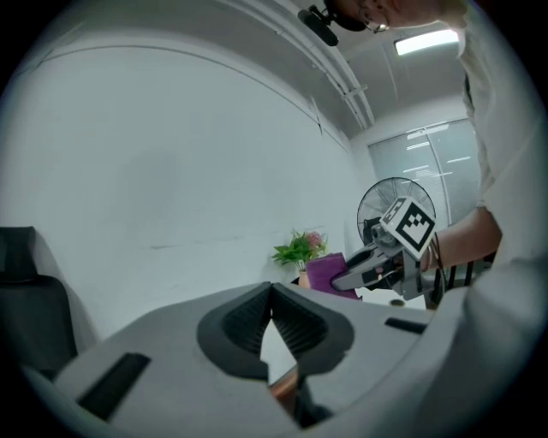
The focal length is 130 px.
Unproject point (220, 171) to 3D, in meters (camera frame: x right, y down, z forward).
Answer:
(-0.208, -0.187, 0.464)

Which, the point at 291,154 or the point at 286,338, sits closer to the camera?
the point at 286,338

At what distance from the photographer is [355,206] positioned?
1.595m

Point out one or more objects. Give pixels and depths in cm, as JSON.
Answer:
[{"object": "cloth", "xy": [330, 276], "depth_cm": 19.3}]

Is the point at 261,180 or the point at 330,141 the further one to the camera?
the point at 330,141

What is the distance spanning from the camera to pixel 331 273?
19.3 centimetres

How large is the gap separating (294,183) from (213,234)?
0.541m

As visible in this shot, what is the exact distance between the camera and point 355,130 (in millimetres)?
1940

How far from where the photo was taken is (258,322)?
8.2cm

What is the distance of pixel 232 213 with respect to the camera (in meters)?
0.482

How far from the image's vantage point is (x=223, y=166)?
18.63 inches

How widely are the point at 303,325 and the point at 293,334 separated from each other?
0.019 meters

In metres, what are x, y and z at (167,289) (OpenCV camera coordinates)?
(-0.329, 0.218, 0.302)

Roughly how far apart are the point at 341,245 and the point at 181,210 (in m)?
1.227

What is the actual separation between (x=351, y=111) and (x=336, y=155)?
1.398 metres

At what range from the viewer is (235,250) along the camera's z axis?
1.545ft

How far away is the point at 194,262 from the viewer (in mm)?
373

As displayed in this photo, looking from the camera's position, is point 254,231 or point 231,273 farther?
point 254,231
